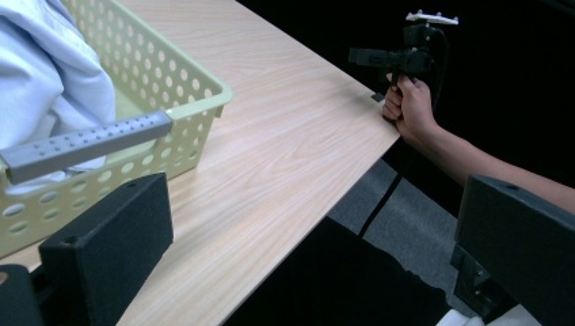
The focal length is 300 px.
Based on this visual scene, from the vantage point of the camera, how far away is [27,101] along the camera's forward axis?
153 mm

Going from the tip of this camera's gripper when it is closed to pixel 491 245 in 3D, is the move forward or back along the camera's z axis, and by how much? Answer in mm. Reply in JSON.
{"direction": "back", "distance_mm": 35}

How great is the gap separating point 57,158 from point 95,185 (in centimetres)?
5.3

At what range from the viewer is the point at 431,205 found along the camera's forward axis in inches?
66.54

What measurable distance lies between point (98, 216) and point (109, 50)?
29.2cm

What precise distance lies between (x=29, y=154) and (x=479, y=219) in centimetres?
16.8

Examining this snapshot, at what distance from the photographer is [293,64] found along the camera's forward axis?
55.2 centimetres

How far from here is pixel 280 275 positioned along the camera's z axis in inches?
16.45

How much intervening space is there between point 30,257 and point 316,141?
0.961 feet

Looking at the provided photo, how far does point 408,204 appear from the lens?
5.275 feet

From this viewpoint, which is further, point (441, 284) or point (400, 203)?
point (400, 203)

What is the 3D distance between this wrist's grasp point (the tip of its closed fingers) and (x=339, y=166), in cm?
25.0

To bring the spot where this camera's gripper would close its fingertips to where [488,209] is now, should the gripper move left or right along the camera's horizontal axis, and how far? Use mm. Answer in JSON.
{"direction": "right", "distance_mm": 45}

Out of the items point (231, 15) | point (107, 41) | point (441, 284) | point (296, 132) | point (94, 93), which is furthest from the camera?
point (441, 284)

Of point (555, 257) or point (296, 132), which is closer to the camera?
point (555, 257)

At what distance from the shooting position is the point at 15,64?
148 millimetres

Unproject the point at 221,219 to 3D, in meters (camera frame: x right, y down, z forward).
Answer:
(-0.053, 0.045, 0.237)

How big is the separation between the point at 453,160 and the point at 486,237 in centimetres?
43.3

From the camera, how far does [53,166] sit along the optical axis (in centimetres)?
13.1

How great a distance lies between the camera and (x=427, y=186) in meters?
1.689

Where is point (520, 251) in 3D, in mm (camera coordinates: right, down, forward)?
(56, 21, 71)

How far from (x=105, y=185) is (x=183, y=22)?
419 mm

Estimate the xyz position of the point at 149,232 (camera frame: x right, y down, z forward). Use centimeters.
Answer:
(-3.6, 1.8, 7.7)

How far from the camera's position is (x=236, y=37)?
0.548m

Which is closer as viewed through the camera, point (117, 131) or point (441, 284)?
point (117, 131)

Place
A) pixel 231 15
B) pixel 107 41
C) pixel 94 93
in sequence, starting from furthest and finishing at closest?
pixel 231 15, pixel 107 41, pixel 94 93

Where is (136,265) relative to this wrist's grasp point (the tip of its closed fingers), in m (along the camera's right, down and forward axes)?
(-0.046, 0.017, -0.042)
